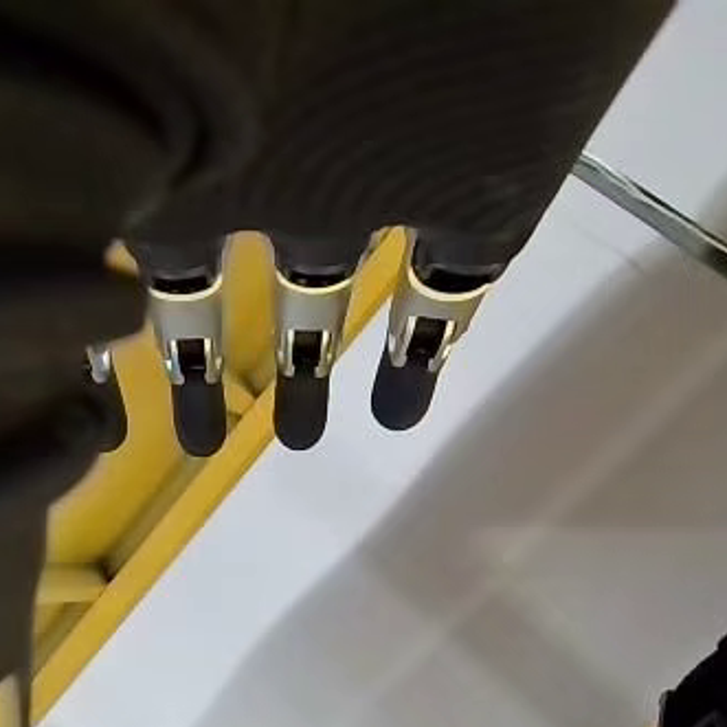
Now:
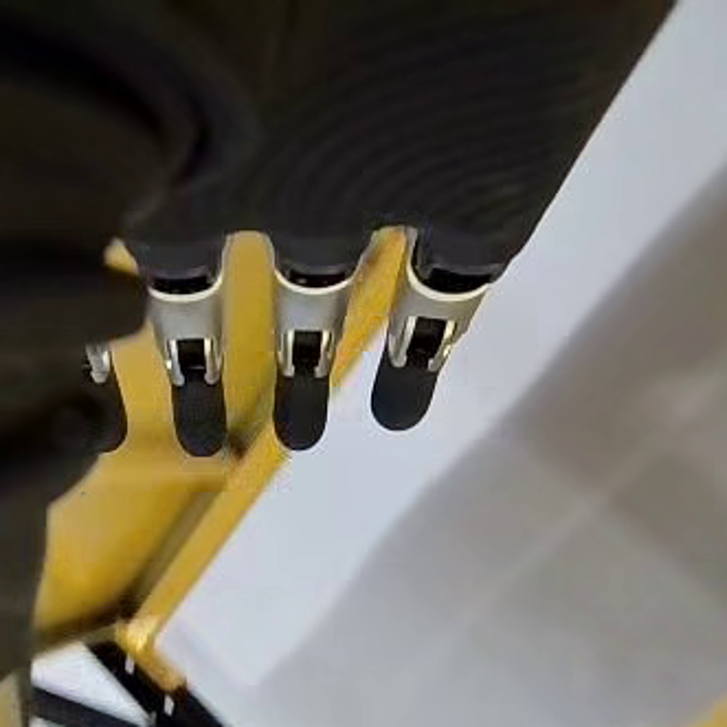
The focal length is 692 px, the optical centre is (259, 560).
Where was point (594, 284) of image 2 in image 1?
[441, 438]
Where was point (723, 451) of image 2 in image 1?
[548, 594]
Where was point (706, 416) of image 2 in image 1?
[533, 562]
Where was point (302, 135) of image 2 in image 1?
on the gripper
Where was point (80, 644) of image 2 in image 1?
out of view
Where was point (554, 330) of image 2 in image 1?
[407, 474]
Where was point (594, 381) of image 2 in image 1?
[440, 522]
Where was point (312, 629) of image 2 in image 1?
out of view
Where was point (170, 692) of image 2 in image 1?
out of view
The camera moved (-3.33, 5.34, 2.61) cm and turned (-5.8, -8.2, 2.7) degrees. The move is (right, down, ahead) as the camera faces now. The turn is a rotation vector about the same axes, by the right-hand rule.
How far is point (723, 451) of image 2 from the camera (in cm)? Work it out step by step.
Match in image 1: (548, 594)
Lens distortion: small
With the camera's turn undone = (548, 594) rotated by (5.8, 8.2, -2.7) degrees = (673, 507)
Shift in y = 507 - 451 = 56 px
Pixels from centre = 507 - 560 = -53 px
Depth = (focal length * move down - pixels from centre * move ahead) / shift = (692 * 5.34 - (-53) * 2.61) / 56 = (3695.28 - (-138.33)) / 56 = 3833.61 / 56 = 68.5 cm
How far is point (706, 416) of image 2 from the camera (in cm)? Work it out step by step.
Match in image 1: (533, 562)
Lens distortion: small
With the camera's turn undone = (533, 562) rotated by (5.8, 8.2, -2.7) degrees = (656, 473)
Shift in y = 473 - 416 = 57 px
Pixels from centre = 473 - 560 = -87 px
Depth = (focal length * move down - pixels from centre * move ahead) / shift = (692 * 5.34 - (-87) * 2.61) / 57 = (3695.28 - (-227.07)) / 57 = 3922.35 / 57 = 68.8 cm
